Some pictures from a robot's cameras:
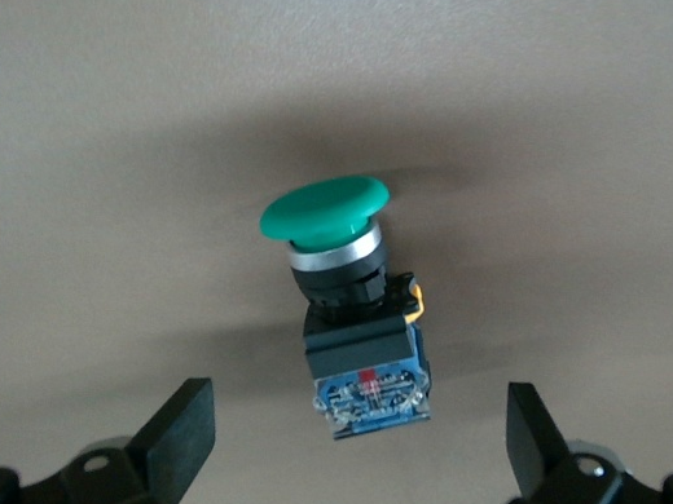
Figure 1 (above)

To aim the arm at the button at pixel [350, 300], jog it 0.1 in to the left and 1.4 in up.
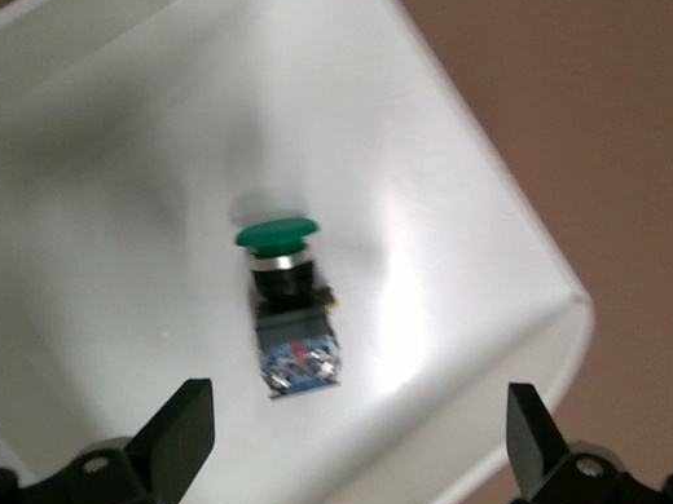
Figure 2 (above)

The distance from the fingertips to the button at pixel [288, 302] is 3.6 in.
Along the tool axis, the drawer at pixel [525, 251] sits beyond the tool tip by 4.7 in.
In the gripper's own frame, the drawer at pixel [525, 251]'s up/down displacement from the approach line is 1.0 in up.
